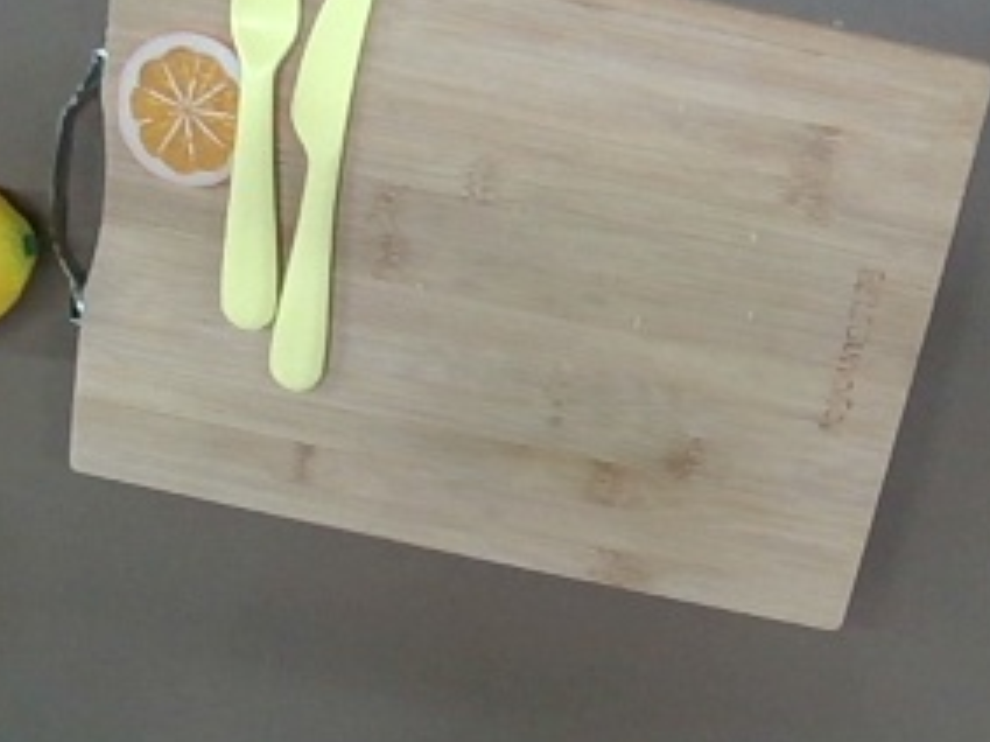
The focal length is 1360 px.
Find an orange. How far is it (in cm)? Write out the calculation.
Position in the image: (180, 85)
Edge pixels: (178, 36), (178, 180)
Apparent span = 180 − 36 = 144 px
Real span ≈ 5.4 cm
Depth = focal length × real span ÷ apparent span = 1360 × 5.4 ÷ 144 = 51.0 cm
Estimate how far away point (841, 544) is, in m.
0.556
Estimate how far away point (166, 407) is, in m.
0.552
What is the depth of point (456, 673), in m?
0.589
